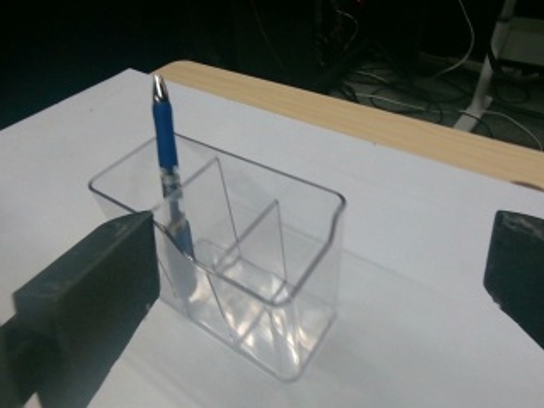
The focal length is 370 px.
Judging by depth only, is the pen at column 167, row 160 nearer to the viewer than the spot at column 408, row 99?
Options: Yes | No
Yes
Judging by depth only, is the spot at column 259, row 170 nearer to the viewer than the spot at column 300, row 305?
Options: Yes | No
No
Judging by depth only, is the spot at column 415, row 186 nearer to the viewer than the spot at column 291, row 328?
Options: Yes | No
No
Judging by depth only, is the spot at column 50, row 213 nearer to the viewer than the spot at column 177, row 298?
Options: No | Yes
No
